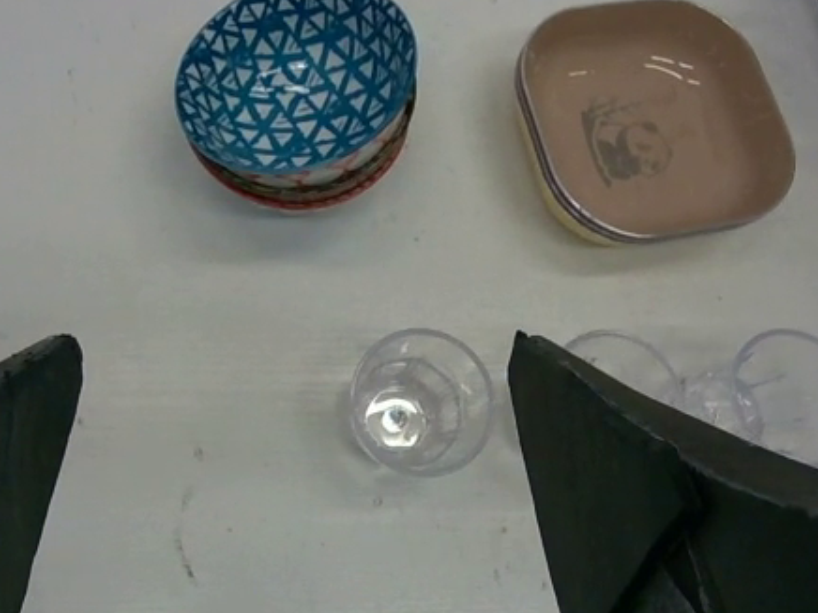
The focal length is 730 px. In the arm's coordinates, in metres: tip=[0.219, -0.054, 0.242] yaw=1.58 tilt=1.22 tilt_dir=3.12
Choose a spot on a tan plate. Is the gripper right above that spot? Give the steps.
Tan plate: pixel (655, 124)
Where the gripper would land: (271, 493)
Offset right in the image: about 0.225 m
Offset up in the image: about 0.211 m
Image right, in the arm's axes = (cos(yaw), sin(yaw)) = (cos(1.58), sin(1.58)) = (-0.009, 1.000)
Image up, in the arm's axes = (-sin(yaw), cos(yaw)) = (-1.000, -0.009)
Move = offset right * image right + offset up * image up = 0.225 * (-0.009, 1.000) + 0.211 * (-1.000, -0.009) = (-0.213, 0.223) m
Target = tip + move = (0.219, -0.054) + (-0.213, 0.223) = (0.006, 0.169) m
Distance to move = sqrt((-0.213)^2 + 0.223^2) = 0.308 m
Lined up (within 0.02 m)? 0.308 >= 0.02, so no
